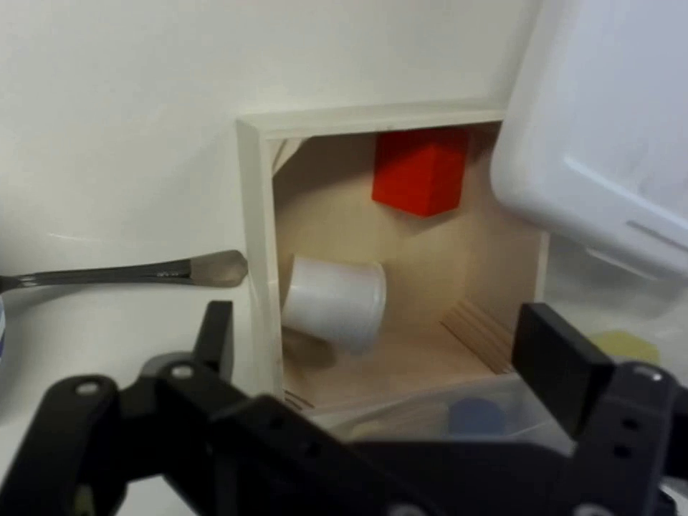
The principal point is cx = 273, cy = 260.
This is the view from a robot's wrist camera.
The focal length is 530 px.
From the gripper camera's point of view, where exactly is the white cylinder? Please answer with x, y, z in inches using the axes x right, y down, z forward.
[1.1, 0.7, 9.4]
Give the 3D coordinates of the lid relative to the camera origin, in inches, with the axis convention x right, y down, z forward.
[5.6, -1.5, 8.8]
